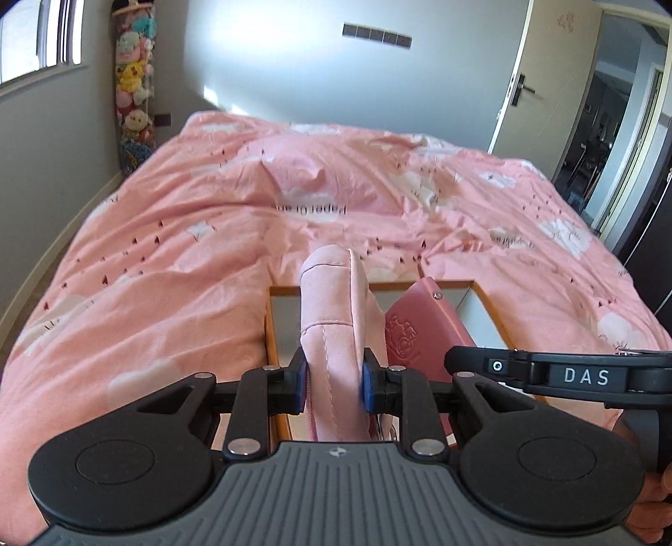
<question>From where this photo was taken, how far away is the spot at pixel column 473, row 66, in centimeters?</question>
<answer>156.5 cm</answer>
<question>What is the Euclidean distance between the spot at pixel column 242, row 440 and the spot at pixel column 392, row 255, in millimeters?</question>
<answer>523 mm</answer>
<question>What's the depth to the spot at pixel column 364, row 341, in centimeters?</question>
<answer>13.9 cm</answer>
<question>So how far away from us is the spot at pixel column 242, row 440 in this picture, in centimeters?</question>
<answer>6.3 cm</answer>
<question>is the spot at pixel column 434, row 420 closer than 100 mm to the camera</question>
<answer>yep</answer>
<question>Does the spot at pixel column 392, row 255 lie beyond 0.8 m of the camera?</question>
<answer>nope</answer>
